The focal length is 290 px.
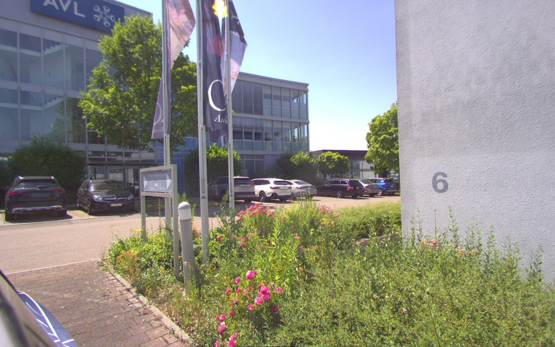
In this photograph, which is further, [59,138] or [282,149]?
[282,149]

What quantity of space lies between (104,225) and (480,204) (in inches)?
417

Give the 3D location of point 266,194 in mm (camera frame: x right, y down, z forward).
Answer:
(-443, 1329, 18032)

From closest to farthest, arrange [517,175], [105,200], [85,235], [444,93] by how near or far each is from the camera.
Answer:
1. [517,175]
2. [444,93]
3. [85,235]
4. [105,200]

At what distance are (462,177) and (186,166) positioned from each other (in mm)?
20755

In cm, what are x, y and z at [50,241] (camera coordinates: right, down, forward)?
(-575, 173, 745)

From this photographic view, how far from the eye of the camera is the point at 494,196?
4912 millimetres

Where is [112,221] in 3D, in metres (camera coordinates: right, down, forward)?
(-6.00, 1.79, 10.76)

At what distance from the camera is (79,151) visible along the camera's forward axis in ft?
67.9

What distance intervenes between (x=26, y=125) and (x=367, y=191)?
26.0m

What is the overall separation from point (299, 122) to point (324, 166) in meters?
6.28

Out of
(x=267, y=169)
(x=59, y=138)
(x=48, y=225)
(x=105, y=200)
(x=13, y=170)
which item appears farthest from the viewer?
(x=267, y=169)

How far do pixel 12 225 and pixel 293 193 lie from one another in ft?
46.3

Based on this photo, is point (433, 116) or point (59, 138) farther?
point (59, 138)

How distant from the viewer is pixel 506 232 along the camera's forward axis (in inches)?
188

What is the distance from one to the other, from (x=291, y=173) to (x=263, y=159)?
4.20 meters

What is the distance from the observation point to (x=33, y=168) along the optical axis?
50.2 ft

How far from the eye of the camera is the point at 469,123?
17.0ft

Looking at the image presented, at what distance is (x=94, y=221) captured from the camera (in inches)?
427

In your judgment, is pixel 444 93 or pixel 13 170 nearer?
pixel 444 93

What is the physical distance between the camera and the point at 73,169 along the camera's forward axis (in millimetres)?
17124

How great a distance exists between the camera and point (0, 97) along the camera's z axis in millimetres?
18584

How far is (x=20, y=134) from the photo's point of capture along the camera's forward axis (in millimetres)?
21269
